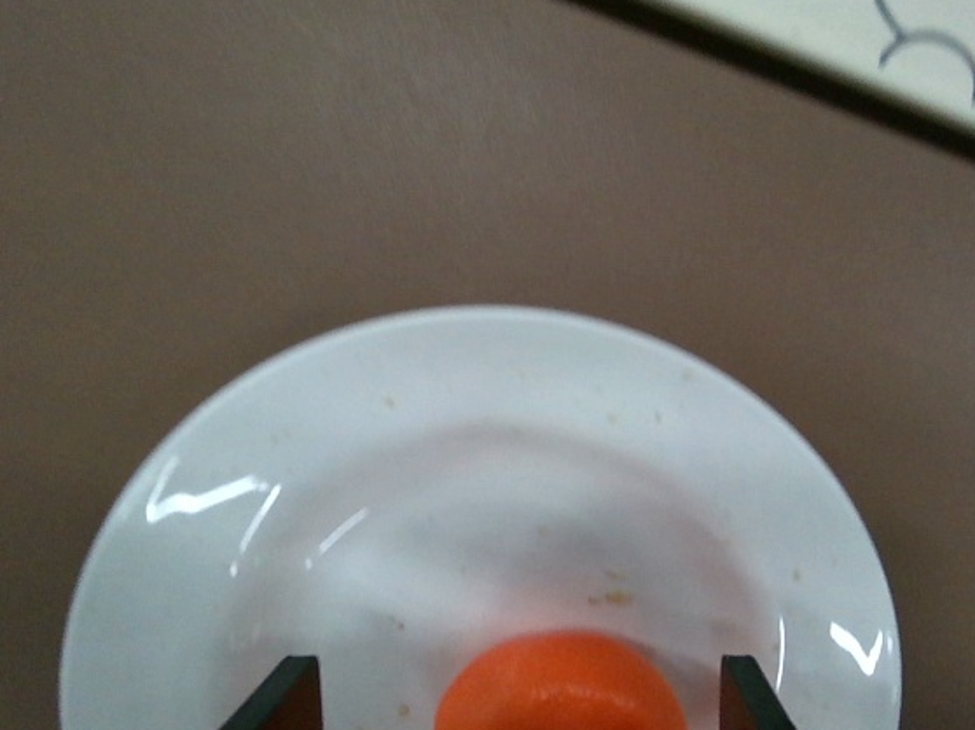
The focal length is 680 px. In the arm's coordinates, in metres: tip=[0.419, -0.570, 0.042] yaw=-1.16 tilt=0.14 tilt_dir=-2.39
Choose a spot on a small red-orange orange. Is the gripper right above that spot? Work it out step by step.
Small red-orange orange: pixel (563, 722)
Spot straight below the gripper: (524, 589)
Gap right in the image ~ 0.009 m
Gap up in the image ~ -0.012 m
Image right, in the arm's axes = (cos(yaw), sin(yaw)) = (cos(-1.16), sin(-1.16)) = (0.399, -0.917)
Image up, in the arm's axes = (-sin(yaw), cos(yaw)) = (0.917, 0.399)
Move = gap right * image right + gap up * image up = 0.009 * (0.399, -0.917) + (-0.012) * (0.917, 0.399) = (-0.007, -0.013) m
Target = tip + move = (0.419, -0.570) + (-0.007, -0.013) = (0.412, -0.583) m
Length of the move = sqrt((-0.007)**2 + (-0.013)**2) = 0.015 m
Lined up (within 0.02 m)? 0.015 < 0.02, so yes
